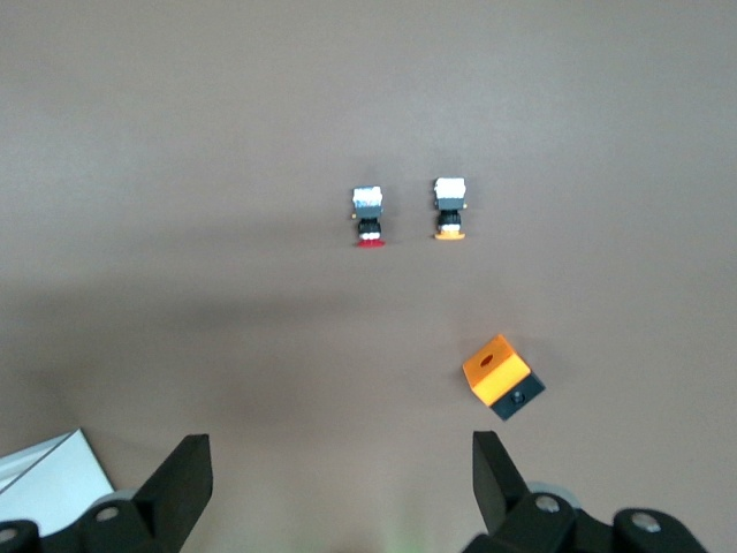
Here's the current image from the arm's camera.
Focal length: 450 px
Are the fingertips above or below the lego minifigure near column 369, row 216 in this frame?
below
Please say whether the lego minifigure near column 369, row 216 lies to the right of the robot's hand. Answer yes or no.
yes
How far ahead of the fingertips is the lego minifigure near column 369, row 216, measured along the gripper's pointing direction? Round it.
0.41 m
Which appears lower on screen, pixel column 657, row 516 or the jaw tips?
pixel column 657, row 516
